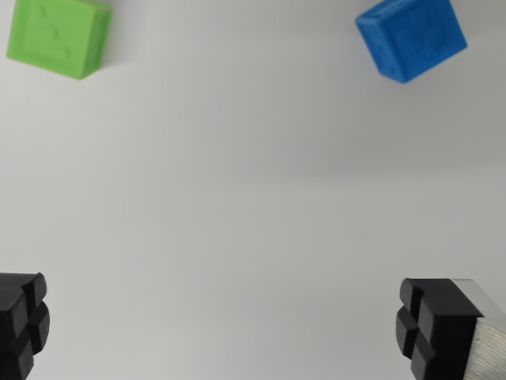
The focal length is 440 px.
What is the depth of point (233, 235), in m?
0.439
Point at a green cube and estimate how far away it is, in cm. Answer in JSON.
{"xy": [59, 29], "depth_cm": 32.4}
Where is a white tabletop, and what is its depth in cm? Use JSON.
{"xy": [225, 178], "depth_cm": 41.9}
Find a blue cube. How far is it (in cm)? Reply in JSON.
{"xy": [411, 31], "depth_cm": 33.5}
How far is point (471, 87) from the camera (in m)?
0.400
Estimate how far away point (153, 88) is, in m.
0.388
